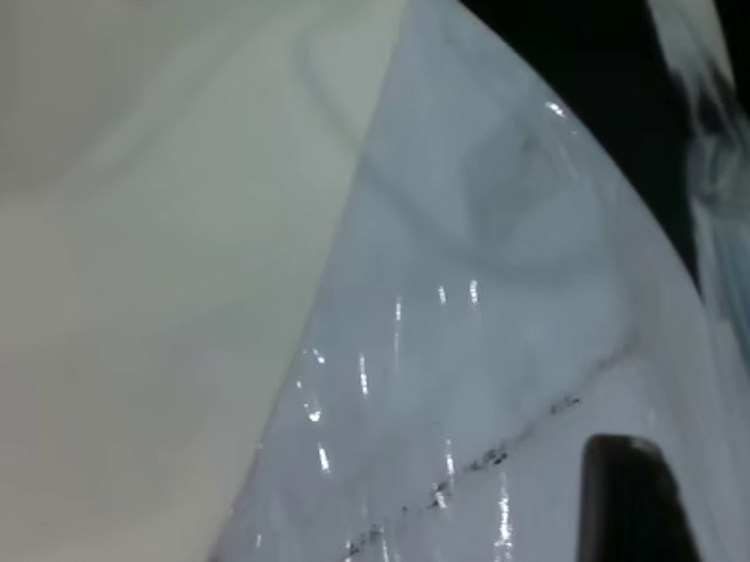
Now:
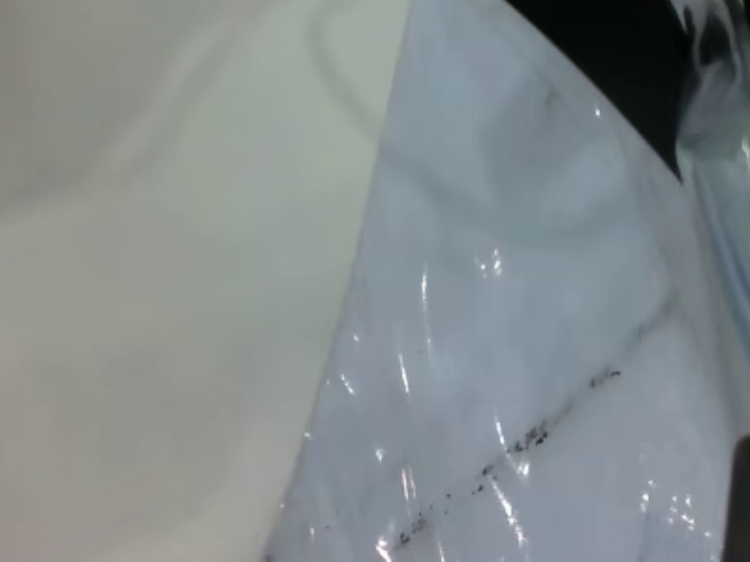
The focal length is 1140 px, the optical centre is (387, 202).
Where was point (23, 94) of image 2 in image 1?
[5, 87]
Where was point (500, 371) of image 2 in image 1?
[456, 399]
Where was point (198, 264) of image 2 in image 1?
[168, 270]
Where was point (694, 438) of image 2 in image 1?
hidden
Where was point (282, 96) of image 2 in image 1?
[266, 116]
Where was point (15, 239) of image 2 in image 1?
out of view
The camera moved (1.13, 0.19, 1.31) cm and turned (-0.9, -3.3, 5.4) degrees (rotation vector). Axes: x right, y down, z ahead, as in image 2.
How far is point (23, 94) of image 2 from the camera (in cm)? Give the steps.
Match in image 1: (5, 87)
Lens distortion: small
Without the rotation = (5, 87) rotated by (0.9, 3.3, -5.4) degrees = (66, 104)
Disparity in x = 66 − 23 = 43 px
Pixels from centre = 66 − 387 = -321 px
Depth = (focal length × move right − pixels from centre × move ahead) ÷ disparity = (1140 × 1.13 − (-321) × 1.31) ÷ 43 = (1288.2 − (-420.51)) ÷ 43 = 1708.71 ÷ 43 = 39.7 cm
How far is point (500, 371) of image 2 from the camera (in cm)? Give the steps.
Match in image 1: (456, 399)
Lens distortion: small
Without the rotation = (456, 399) rotated by (0.9, 3.3, -5.4) degrees = (539, 371)
Disparity in x = 539 − 500 = 39 px
Pixels from centre = 539 − 387 = 152 px
Depth = (focal length × move right − pixels from centre × move ahead) ÷ disparity = (1140 × 1.13 − 152 × 1.31) ÷ 39 = (1288.2 − 199.12) ÷ 39 = 1089.08 ÷ 39 = 27.9 cm
